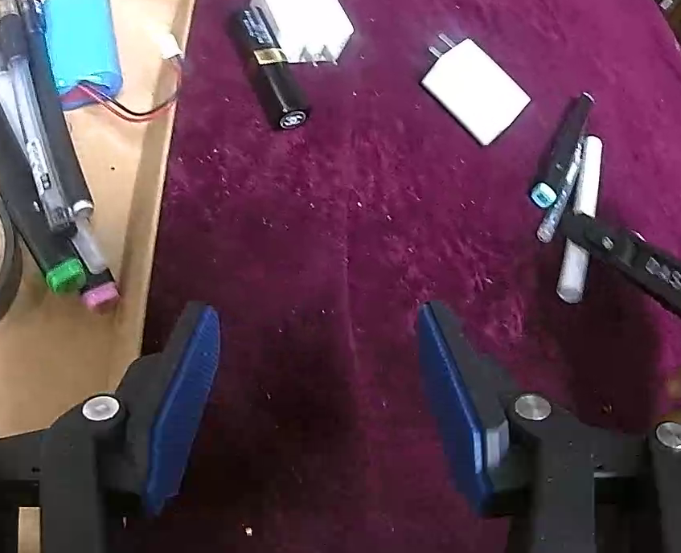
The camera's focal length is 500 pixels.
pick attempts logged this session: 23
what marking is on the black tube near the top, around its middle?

A gold band.

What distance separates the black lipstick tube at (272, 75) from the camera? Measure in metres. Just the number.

0.220

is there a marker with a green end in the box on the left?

Yes, there's a black marker with a green end in the box.

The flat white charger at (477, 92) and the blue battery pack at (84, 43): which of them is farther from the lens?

flat white charger

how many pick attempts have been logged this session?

23 pick attempts

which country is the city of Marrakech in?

Marrakech is in Morocco.

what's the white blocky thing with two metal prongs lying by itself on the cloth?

It's a plug-in power adapter.

